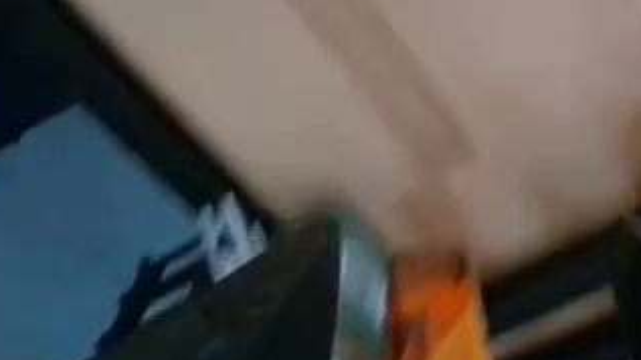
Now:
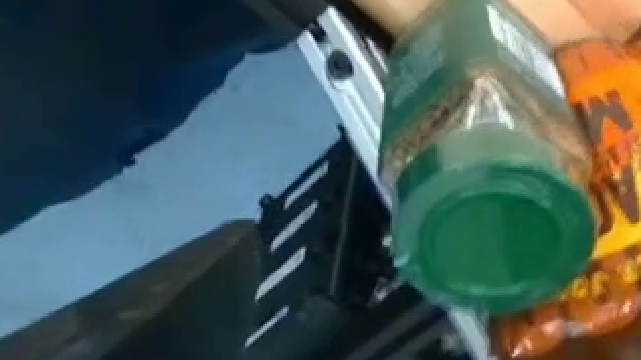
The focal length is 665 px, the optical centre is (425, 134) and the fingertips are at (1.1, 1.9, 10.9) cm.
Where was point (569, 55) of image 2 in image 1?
[403, 264]
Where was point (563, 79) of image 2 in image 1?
[389, 297]
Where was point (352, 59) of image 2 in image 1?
[237, 239]
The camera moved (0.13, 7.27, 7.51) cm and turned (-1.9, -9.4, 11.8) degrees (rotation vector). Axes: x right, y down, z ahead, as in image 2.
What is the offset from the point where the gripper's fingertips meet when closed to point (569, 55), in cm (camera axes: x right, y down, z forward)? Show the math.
In image 1: (403, 264)
Lens distortion: small
Without the rotation = (403, 264) rotated by (1.9, 9.4, -11.8) degrees = (537, 233)
Parallax in y = 233 − 55 = 178 px
Pixels from centre = 233 − 134 = 99 px
Depth = (focal length × move down − pixels from centre × move ahead) ÷ parallax = (665 × 7.27 − 99 × 7.51) ÷ 178 = (4834.55 − 743.49) ÷ 178 = 4091.06 ÷ 178 = 23.0 cm
Right of the camera = (x − centre x) × depth ÷ focal length = (569 − 425) × 23.0 ÷ 665 = 5.0 cm
Down from the camera = (y − centre y) × depth ÷ focal length = (55 − 134) × 23.0 ÷ 665 = -2.7 cm
From the fingertips = (right, down, depth) − fingertips = (5.0, -2.7, 23.0) − (1.1, 1.9, 10.9) = (3.9, -4.6, 12.1) cm
Between the fingers? no
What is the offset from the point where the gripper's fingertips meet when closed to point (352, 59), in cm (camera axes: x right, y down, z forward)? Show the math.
In image 1: (237, 239)
Lens distortion: small
Without the rotation = (237, 239) rotated by (1.9, 9.4, -11.8) degrees = (373, 238)
Parallax in y = 238 − 59 = 179 px
Pixels from centre = 238 − 134 = 104 px
Depth = (focal length × move down − pixels from centre × move ahead) ÷ parallax = (665 × 7.27 − 104 × 7.51) ÷ 179 = (4834.55 − 781.04) ÷ 179 = 4053.51 ÷ 179 = 22.6 cm
Right of the camera = (x − centre x) × depth ÷ focal length = (352 − 425) × 22.6 ÷ 665 = -2.5 cm
Down from the camera = (y − centre y) × depth ÷ focal length = (59 − 134) × 22.6 ÷ 665 = -2.5 cm
From the fingertips = (right, down, depth) − fingertips = (-2.5, -2.5, 22.6) − (1.1, 1.9, 10.9) = (-3.6, -4.4, 11.7) cm
Between the fingers? no
